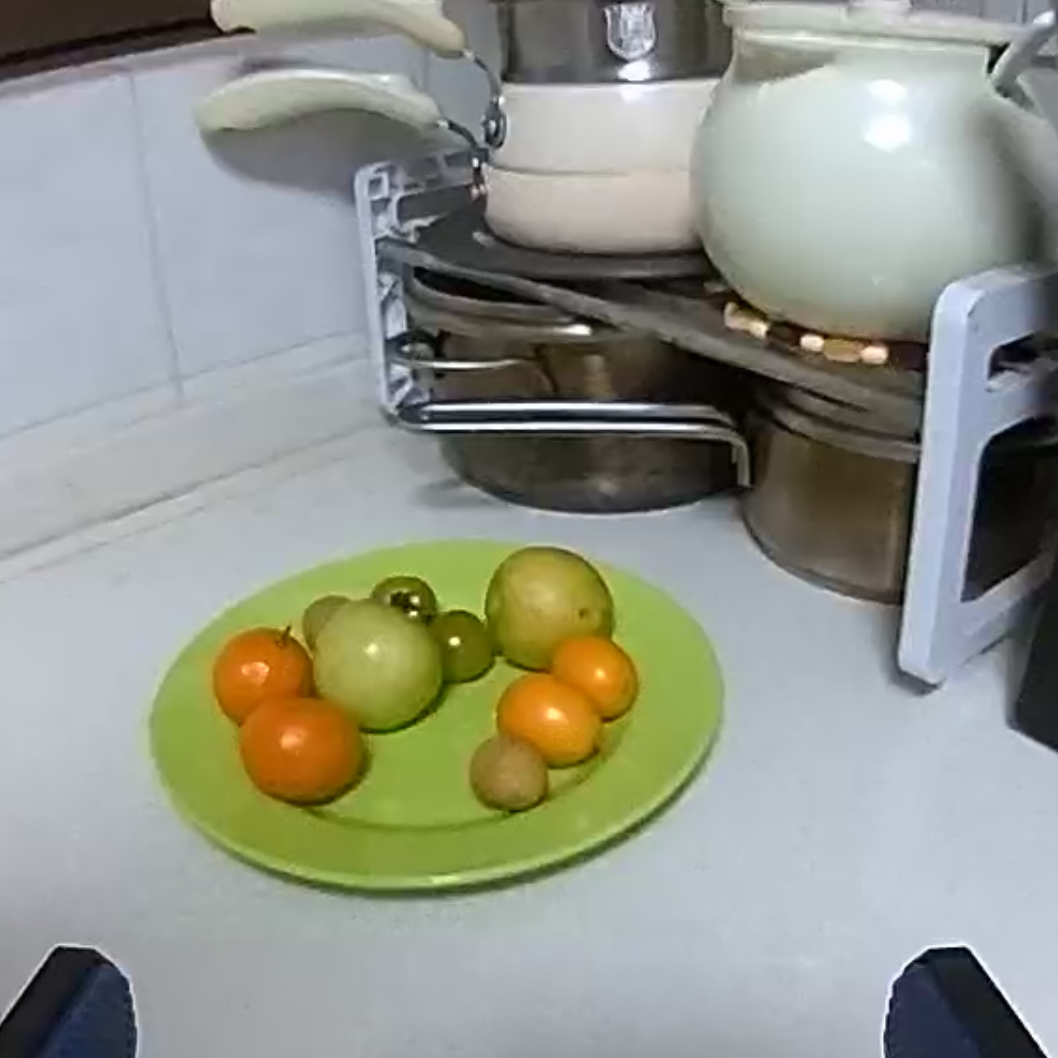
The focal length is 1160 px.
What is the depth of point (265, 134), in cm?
60.6
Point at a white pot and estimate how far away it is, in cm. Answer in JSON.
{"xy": [873, 164], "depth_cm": 37.5}
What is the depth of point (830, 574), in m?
0.517
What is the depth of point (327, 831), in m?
0.387
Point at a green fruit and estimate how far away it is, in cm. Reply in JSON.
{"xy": [374, 655], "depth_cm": 42.4}
